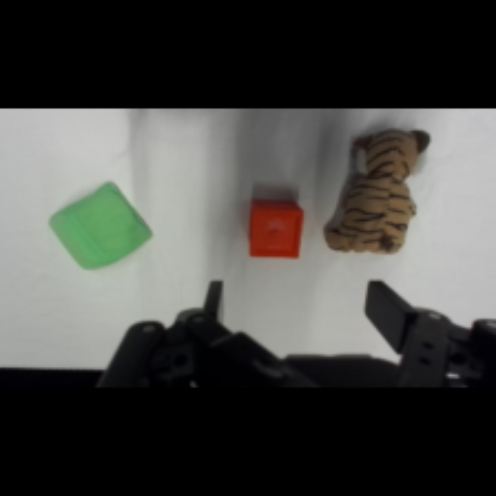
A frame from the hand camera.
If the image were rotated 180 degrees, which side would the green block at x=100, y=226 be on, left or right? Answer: right
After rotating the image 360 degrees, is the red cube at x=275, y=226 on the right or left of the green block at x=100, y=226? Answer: right
